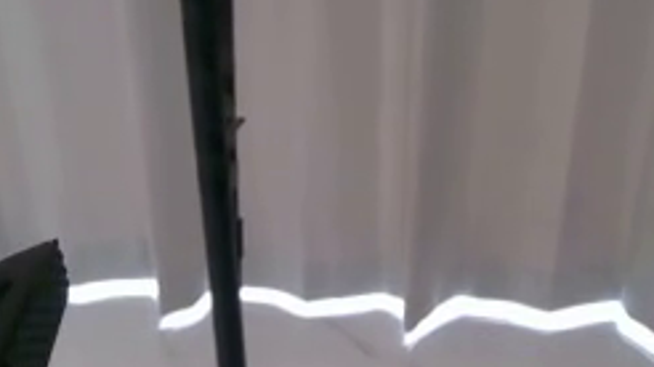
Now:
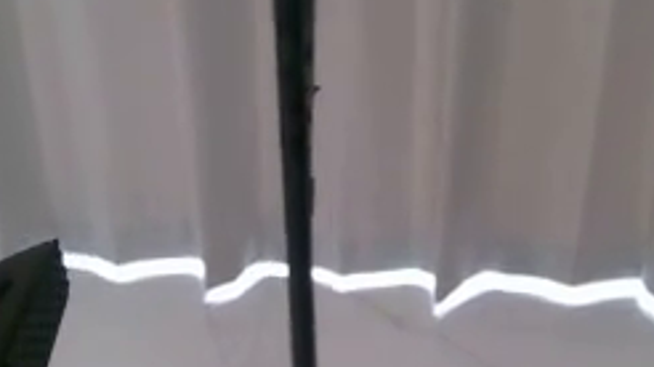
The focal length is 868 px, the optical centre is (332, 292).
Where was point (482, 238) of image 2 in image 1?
[454, 260]
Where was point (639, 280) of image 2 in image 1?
[619, 304]
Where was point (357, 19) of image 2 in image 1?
[318, 30]
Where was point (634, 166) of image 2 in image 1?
[613, 185]
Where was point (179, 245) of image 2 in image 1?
[136, 266]
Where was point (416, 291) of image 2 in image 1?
[385, 317]
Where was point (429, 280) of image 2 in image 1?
[398, 306]
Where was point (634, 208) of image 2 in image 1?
[614, 229]
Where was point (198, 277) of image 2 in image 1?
[153, 301]
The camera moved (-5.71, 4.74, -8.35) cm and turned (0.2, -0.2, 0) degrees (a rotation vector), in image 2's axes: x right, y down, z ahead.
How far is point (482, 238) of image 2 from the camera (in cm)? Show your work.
Same point in image 1: (454, 260)
Lens distortion: small
With the camera's turn undone = (454, 260) rotated by (-0.2, 0.2, 0) degrees = (457, 263)
Disparity in x = 457 − 482 = -25 px
Pixels from centre = 457 − 332 = 125 px
Depth = (focal length × move right − pixels from centre × move ahead) ÷ disparity = (868 × (-5.71) − 125 × (-8.35)) ÷ (-25) = (-4956.28 − (-1043.75)) ÷ (-25) = -3912.53 ÷ (-25) = 156.5 cm
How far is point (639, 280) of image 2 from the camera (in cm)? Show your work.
Same point in image 1: (619, 304)
Lens distortion: small
With the camera's turn undone = (619, 304) rotated by (-0.2, 0.2, 0) degrees = (622, 307)
Disparity in y = 307 − 280 = 27 px
Pixels from centre = 307 − 292 = 15 px
Depth = (focal length × move down − pixels from centre × move ahead) ÷ disparity = (868 × 4.74 − 15 × (-8.35)) ÷ 27 = (4114.32 − (-125.25)) ÷ 27 = 4239.57 ÷ 27 = 157.0 cm
